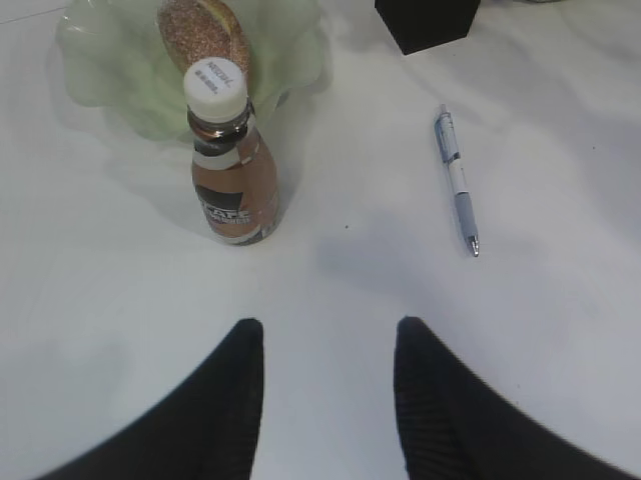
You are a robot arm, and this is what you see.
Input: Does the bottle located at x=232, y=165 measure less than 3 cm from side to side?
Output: no
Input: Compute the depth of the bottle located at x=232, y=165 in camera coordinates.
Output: 29.8 cm
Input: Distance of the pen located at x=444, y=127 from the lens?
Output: 43.9 cm
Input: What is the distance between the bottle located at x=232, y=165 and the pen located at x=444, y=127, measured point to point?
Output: 22.1 cm
